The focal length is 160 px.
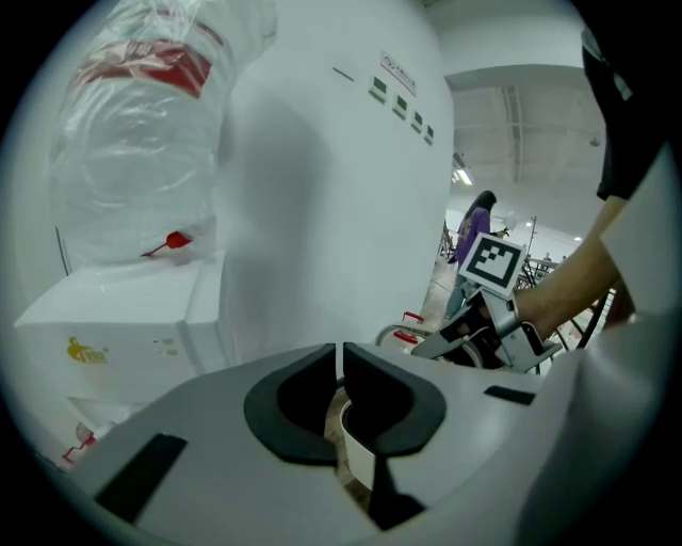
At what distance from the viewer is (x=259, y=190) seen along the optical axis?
322 mm

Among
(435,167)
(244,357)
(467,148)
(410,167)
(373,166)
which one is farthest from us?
(467,148)

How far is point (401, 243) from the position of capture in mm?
701

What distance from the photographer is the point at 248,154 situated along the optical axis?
0.28 m

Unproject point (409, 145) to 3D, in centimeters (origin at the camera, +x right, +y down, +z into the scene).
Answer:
(29.2, -52.3, 54.5)

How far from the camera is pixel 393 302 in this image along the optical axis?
826mm

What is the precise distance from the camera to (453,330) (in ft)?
0.55

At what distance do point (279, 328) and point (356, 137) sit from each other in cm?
64.1

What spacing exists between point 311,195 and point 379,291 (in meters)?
0.50

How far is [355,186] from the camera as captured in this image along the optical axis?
465 mm

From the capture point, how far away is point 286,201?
1.199 feet

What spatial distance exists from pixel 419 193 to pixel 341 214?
1.532 ft

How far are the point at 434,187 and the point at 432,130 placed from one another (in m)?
0.30

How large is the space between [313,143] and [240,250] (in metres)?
0.33

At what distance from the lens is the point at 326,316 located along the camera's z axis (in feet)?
1.86

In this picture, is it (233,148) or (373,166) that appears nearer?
(233,148)

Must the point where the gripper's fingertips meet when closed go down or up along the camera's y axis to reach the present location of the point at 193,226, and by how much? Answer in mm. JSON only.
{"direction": "up", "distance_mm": 112}

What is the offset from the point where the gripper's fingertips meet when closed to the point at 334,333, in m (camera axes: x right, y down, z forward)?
(-0.033, 0.203, 0.511)

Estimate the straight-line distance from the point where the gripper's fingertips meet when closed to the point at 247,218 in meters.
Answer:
0.35

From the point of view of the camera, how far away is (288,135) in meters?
0.31

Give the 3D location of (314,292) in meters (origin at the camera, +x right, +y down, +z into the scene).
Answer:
(-0.081, 0.073, 0.505)

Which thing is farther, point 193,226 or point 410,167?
point 410,167

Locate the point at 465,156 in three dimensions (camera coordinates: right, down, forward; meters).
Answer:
(3.347, -3.048, 3.119)

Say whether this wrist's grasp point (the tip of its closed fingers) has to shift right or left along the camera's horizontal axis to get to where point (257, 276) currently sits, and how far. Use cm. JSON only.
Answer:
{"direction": "left", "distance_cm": 21.9}

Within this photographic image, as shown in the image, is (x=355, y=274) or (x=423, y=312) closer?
(x=355, y=274)

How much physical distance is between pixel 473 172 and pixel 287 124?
6122 mm

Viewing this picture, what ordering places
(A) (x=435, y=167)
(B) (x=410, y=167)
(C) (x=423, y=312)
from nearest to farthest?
(B) (x=410, y=167)
(A) (x=435, y=167)
(C) (x=423, y=312)
